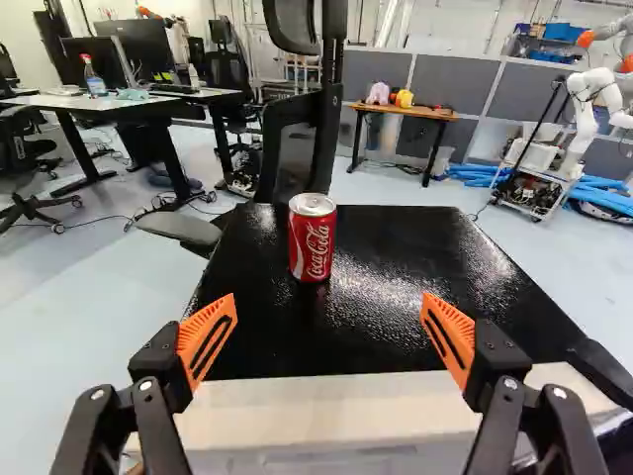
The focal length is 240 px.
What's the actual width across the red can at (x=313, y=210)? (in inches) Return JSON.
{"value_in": 2.2}
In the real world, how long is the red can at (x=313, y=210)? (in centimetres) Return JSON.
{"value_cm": 12.3}
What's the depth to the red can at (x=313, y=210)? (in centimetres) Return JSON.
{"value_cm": 28.0}
